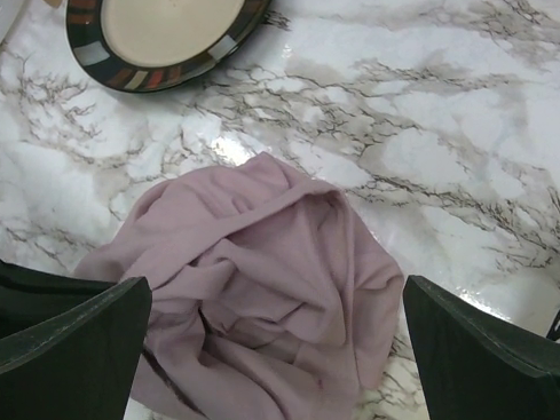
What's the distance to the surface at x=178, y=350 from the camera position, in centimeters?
Approximately 28.9 cm.
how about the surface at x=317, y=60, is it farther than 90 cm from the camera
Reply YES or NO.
NO
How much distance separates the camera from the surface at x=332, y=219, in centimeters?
That's 32.2 cm.
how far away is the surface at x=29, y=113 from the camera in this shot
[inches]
Close to 18.9 in.
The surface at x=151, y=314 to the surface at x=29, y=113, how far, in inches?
Approximately 12.2 in.
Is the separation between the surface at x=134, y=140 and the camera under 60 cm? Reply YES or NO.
YES
